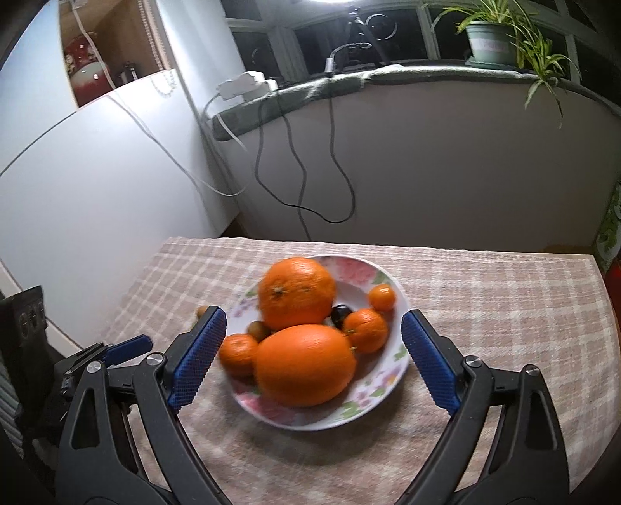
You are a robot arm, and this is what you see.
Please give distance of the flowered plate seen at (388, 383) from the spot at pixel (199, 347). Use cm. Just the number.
13.4
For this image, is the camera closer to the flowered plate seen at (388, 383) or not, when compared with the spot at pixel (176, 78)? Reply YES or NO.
YES
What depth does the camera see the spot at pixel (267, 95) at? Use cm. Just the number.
47.3
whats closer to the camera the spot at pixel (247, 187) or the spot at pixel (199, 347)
spot at pixel (199, 347)
